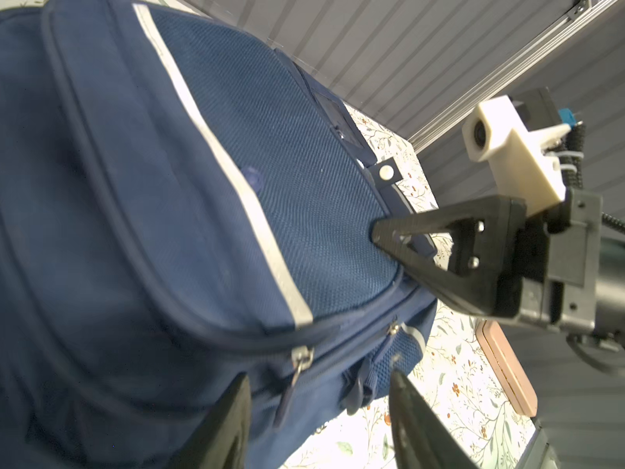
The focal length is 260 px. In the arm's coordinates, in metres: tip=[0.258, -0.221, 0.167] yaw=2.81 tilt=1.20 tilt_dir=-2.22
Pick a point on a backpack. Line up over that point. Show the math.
Backpack: pixel (165, 192)
Going straight down, the gripper lands at: (267, 391)
Offset right in the image ~ -0.067 m
Offset up in the image ~ 0.065 m
Image right, in the arm's axes = (cos(yaw), sin(yaw)) = (cos(2.81), sin(2.81)) = (-0.946, 0.326)
Image up, in the arm's axes = (-sin(yaw), cos(yaw)) = (-0.326, -0.946)
Move = offset right * image right + offset up * image up = -0.067 * (-0.946, 0.326) + 0.065 * (-0.326, -0.946) = (0.042, -0.083) m
New position = tip + move = (0.258, -0.221) + (0.042, -0.083) = (0.300, -0.304) m
Distance to move = sqrt(0.042**2 + (-0.083)**2) = 0.093 m
Lined up before the move (within 0.02 m)? 0.093 >= 0.02, so no
